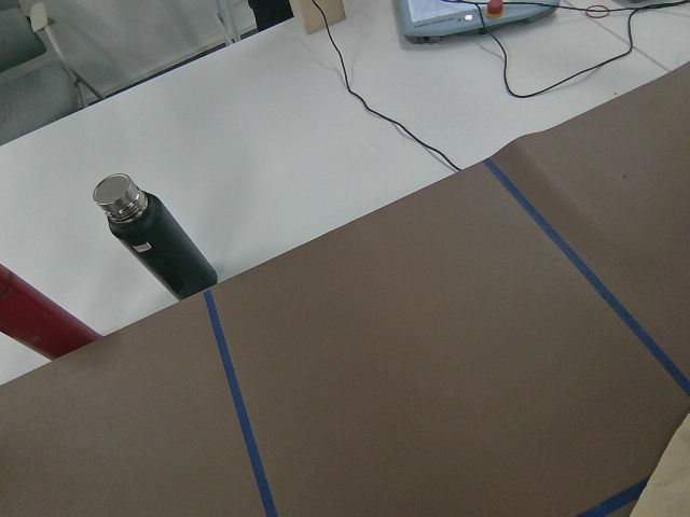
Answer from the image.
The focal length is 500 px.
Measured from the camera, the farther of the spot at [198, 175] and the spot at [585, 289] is the spot at [198, 175].
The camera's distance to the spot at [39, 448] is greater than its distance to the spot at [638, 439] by 11.0 cm.
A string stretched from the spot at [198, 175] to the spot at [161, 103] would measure 25.4 cm.
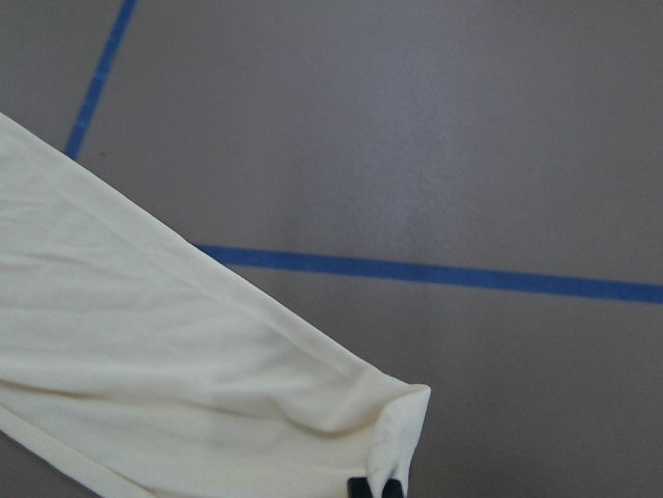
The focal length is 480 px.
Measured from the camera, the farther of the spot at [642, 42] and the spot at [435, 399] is the spot at [642, 42].
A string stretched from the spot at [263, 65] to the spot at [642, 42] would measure 26.1 cm.
